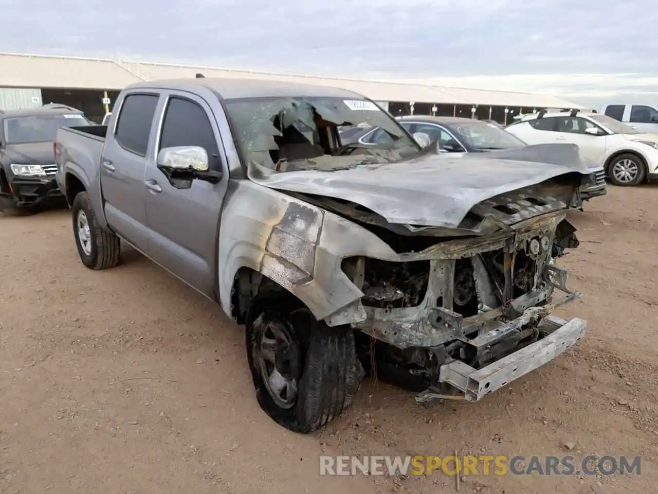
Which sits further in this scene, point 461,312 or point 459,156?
point 459,156

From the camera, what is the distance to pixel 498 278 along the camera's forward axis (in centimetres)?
309

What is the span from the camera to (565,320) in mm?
3428

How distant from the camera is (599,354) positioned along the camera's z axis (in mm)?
4004

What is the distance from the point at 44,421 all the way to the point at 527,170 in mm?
3278

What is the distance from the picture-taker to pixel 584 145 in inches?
477

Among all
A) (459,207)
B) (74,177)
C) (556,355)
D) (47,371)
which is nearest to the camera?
(459,207)

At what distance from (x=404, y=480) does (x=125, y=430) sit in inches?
65.2

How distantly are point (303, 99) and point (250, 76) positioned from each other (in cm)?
2818

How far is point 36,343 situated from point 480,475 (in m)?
3.47

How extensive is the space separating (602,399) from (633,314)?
162 centimetres

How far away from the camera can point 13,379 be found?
373cm

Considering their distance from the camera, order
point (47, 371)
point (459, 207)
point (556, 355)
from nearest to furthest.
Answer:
1. point (459, 207)
2. point (556, 355)
3. point (47, 371)

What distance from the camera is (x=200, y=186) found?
3547mm

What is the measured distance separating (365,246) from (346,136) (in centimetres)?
187

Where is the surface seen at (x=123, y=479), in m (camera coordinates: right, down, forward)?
(-1.07, 1.21, 2.79)

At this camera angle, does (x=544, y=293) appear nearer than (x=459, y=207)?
No

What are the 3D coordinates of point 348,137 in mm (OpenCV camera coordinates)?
(154, -856, 4176)

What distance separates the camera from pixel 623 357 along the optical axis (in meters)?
3.96

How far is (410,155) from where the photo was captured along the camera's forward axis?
427 centimetres

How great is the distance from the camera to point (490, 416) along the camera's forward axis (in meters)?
3.32

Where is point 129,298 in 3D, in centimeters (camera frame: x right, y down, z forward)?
(-193, 50, 519)

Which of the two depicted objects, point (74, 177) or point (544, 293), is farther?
point (74, 177)
